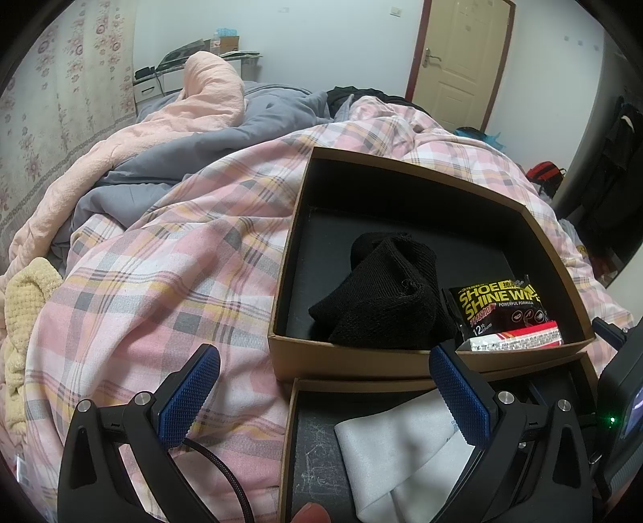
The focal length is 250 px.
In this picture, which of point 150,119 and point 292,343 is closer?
point 292,343

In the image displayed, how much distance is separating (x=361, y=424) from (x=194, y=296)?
14.2 centimetres

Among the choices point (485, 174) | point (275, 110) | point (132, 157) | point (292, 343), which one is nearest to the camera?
point (292, 343)

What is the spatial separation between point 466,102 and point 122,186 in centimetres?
246.3

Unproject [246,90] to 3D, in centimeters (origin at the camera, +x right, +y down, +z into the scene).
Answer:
(-22.6, -53.5, 55.7)

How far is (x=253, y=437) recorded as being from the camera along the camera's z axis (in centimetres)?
11.5

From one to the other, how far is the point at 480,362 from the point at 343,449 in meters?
0.11

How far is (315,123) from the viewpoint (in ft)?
1.45

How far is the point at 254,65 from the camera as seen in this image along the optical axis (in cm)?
130.4

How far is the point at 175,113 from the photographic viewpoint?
33.3 centimetres

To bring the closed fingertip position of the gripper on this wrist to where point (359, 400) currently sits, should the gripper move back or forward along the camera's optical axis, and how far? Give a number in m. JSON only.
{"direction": "forward", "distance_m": 0.028}

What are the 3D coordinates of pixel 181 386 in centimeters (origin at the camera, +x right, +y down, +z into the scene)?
(-5.1, 4.2, 7.2)

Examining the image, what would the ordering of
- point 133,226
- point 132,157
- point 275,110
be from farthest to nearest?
point 275,110, point 132,157, point 133,226

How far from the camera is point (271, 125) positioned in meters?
0.35

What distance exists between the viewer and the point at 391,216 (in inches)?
12.08

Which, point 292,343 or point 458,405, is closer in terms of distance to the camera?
point 458,405

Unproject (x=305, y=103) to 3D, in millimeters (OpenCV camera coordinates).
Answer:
(-38, -359, 438)

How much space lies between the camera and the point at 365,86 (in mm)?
1537

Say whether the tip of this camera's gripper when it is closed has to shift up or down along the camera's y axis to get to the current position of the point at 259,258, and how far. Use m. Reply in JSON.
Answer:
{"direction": "up", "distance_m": 0.046}

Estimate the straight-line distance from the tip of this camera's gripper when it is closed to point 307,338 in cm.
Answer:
6.7

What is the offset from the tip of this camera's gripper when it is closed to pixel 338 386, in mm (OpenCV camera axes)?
(11, 42, 21)

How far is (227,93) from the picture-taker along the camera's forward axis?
0.33 m

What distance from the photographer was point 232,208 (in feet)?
0.79

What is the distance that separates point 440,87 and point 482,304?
2.20m

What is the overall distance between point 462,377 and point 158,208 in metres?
0.29

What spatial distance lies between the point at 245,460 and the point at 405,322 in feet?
0.37

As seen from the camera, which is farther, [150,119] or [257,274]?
[150,119]
